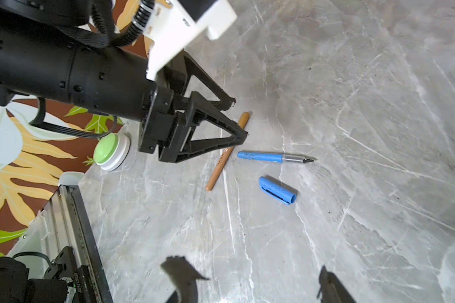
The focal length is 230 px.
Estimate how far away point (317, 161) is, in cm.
31.3
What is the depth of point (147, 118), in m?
0.196
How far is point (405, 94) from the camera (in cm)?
29.6
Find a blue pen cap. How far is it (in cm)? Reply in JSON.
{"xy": [272, 187], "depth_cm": 31.6}
